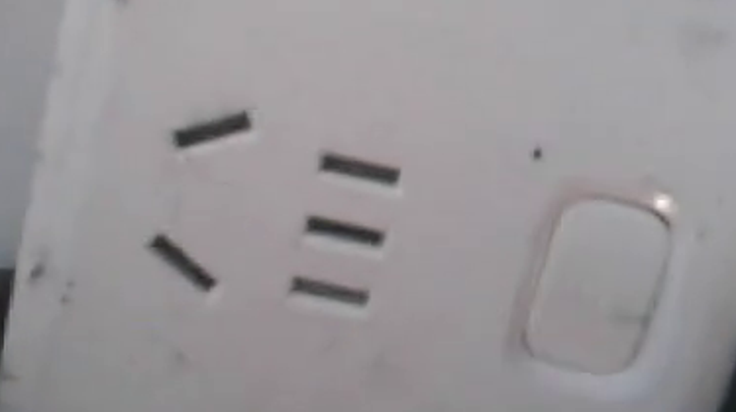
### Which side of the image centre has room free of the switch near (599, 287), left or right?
Left.

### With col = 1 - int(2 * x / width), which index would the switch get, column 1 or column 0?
Column 0.

